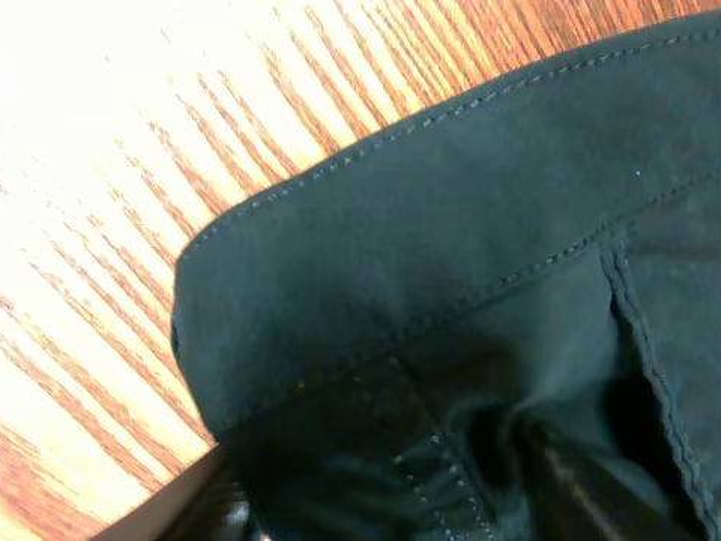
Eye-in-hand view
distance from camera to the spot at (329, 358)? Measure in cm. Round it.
11cm.
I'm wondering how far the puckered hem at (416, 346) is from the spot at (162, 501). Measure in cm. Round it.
6cm.
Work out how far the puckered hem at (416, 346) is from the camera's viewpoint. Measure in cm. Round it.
11cm.
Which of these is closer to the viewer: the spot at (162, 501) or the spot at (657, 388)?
The spot at (162, 501).
